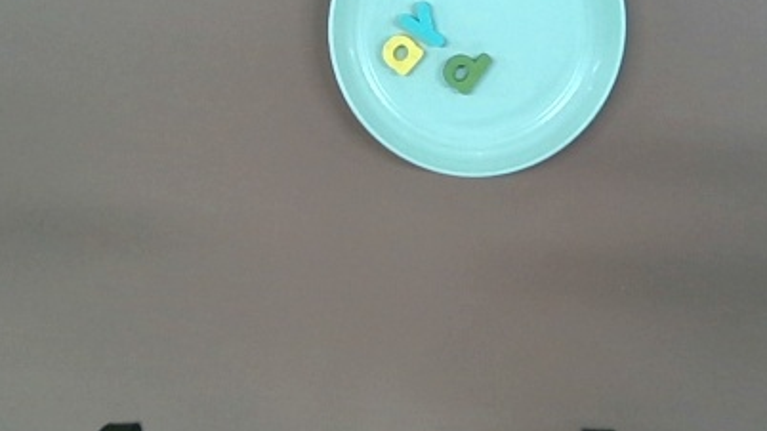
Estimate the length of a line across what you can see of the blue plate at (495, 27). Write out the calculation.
Real span ≈ 19.8 cm
Opposite edges: (329, 27), (624, 27)
Span in the image = 624 − 329 = 295 px
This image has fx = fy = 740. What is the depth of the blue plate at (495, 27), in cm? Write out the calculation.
Depth = focal length × real span / span in the image = 740 × 19.8 / 295 = 49.7 cm
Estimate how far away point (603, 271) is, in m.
0.57
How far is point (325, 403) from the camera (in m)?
0.61
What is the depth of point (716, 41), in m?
0.52
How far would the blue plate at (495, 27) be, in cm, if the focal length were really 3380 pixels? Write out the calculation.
Depth = focal length × real span / span in the image = 3380 × 19.8 / 295 = 226.9 cm
